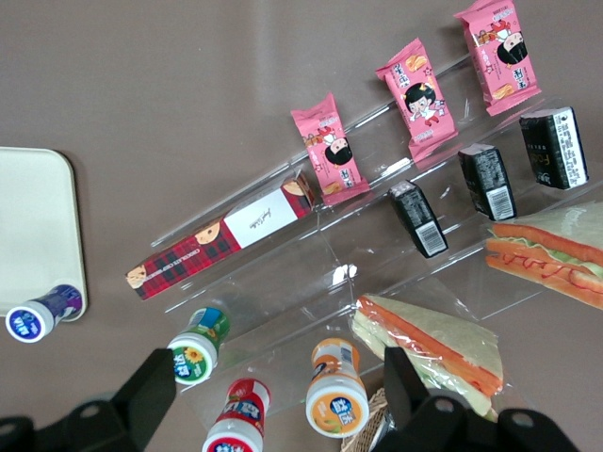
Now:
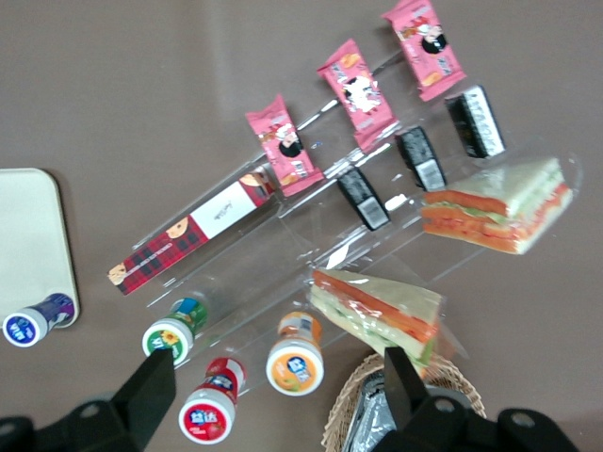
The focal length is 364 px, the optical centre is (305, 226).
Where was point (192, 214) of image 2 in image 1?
[225, 219]
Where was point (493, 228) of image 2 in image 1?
[588, 279]
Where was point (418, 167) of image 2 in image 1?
[488, 193]
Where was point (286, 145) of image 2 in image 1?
[334, 151]
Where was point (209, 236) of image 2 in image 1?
[242, 246]
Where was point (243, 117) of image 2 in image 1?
[286, 114]
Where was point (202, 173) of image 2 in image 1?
[232, 170]
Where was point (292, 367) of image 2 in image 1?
[336, 408]
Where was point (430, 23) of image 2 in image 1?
[510, 28]
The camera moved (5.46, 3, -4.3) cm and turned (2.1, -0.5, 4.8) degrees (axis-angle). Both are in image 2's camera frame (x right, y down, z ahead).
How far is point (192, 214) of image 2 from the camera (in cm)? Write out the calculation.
Match in image 1: (225, 219)
Lens distortion: small
Without the rotation = (225, 219) rotated by (-2.1, 0.5, -4.8) degrees = (229, 239)
Parallax in x = 229 - 192 = 37 px
Pixels from centre = 229 - 305 = -76 px
Depth = (focal length · move right - pixels from centre · move ahead) / parallax = (364 · 5.46 - (-76) · (-4.3)) / 37 = (1987.44 - 326.8) / 37 = 1660.64 / 37 = 44.9 cm
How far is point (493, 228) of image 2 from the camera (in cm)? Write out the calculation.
Match in image 1: (588, 279)
Lens distortion: small
Without the rotation = (588, 279) rotated by (-2.1, 0.5, -4.8) degrees = (599, 269)
Parallax in x = 599 - 493 = 106 px
Pixels from centre = 599 - 305 = 294 px
Depth = (focal length · move right - pixels from centre · move ahead) / parallax = (364 · 5.46 - 294 · (-4.3)) / 106 = (1987.44 - (-1264.2)) / 106 = 3251.64 / 106 = 30.7 cm
